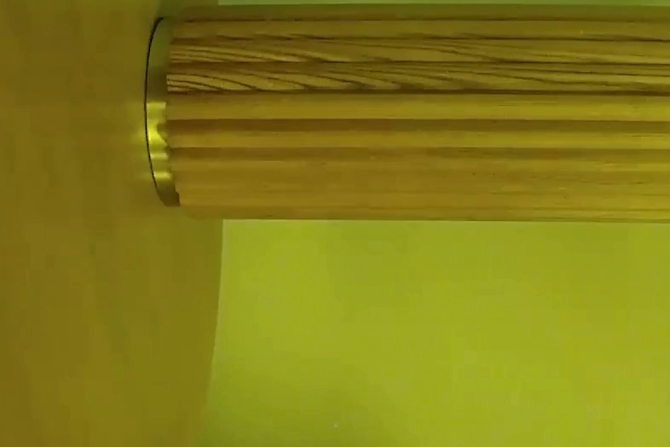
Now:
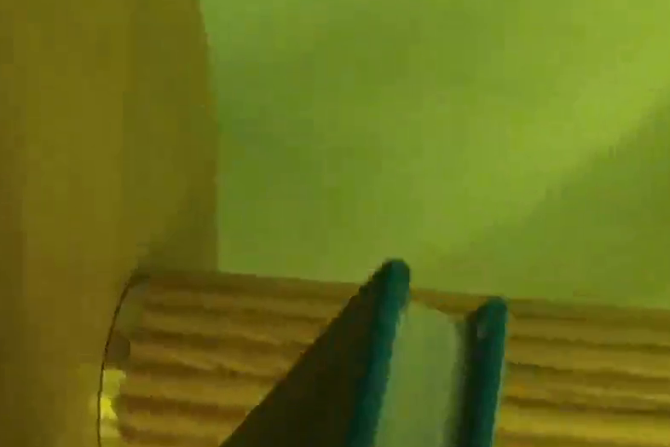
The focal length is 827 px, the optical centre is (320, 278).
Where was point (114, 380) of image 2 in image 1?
[157, 109]
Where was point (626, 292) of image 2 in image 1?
[603, 6]
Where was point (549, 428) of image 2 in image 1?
[531, 114]
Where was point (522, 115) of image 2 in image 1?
out of view
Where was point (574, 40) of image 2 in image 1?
out of view
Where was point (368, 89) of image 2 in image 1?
out of view
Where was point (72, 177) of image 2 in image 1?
out of view
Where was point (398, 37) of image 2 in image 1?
out of view
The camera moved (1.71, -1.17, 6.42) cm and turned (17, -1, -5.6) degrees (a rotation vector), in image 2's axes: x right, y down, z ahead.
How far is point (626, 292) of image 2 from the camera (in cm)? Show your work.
Same point in image 1: (603, 6)
Lens distortion: small
Corrected for the turn = (603, 6) rotated by (-17, 1, 5.6) degrees = (619, 287)
Disparity in x = 619 - 626 = -7 px, too small to triangulate
Depth by eye ≈ 101.9 cm
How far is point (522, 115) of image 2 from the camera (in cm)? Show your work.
Same point in image 1: out of view, so can't triangulate
Depth by eye ≈ 72.9 cm
